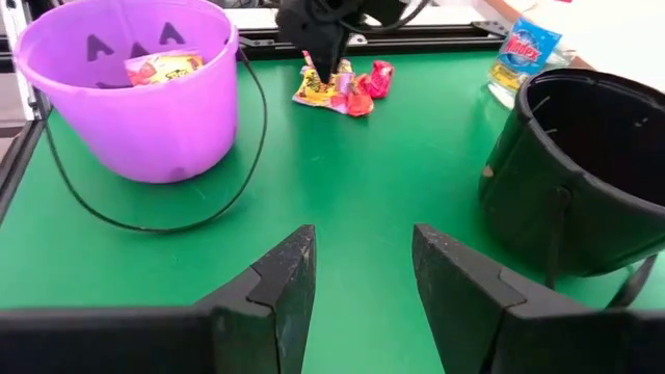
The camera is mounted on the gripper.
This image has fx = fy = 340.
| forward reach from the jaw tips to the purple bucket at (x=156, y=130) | 18.1 cm. |
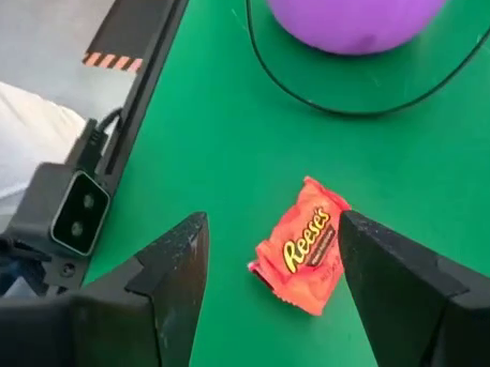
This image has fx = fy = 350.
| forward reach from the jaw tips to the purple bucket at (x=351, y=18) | 17.1 cm. |
